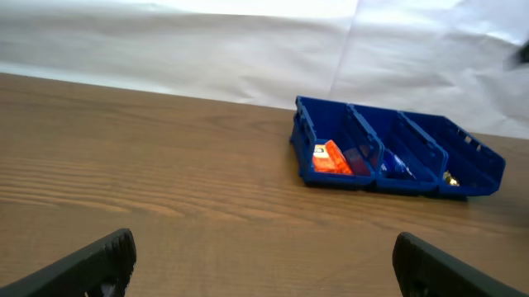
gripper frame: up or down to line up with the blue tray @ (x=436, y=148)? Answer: down
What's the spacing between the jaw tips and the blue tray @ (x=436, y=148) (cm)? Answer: 39.3 centimetres
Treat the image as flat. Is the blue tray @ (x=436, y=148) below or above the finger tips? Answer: above
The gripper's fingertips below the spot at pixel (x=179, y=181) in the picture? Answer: yes
